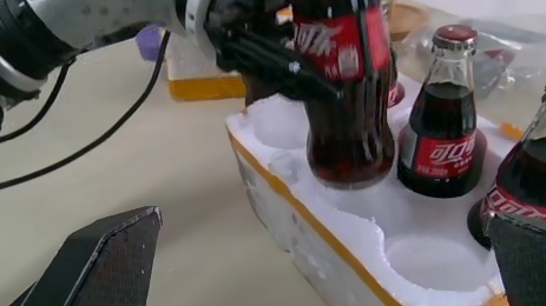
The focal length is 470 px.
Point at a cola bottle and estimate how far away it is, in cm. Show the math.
Location: (441, 144)
Opposite edges: (439, 197), (447, 26)
Size in pixels = √((447 - 439)² + (197 - 26)²) = 171 px
Physical size ≈ 11.8 cm
Depth = focal length × physical size / size in pixels = 470 × 11.8 / 171 = 32.4 cm
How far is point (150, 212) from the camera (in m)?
0.097
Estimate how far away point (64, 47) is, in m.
0.314
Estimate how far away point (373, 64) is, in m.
0.263
